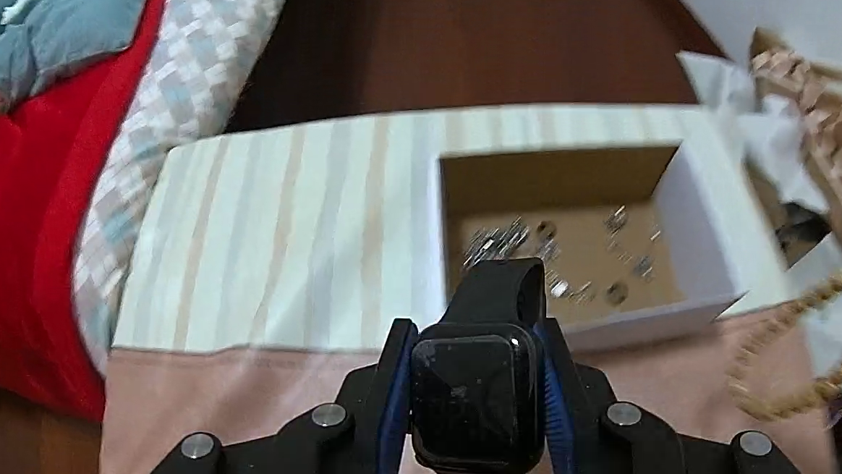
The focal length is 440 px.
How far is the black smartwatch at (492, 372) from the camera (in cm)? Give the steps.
True size ≈ 3.2 cm
Edges: (410, 371), (542, 373)
Apparent size = √((542 - 410)² + (373 - 371)²) = 132 px
Depth = focal length · true size / apparent size = 440 · 3.2 / 132 = 10.7 cm
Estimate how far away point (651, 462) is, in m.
0.064
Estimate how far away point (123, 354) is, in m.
0.266
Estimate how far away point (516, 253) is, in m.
0.320
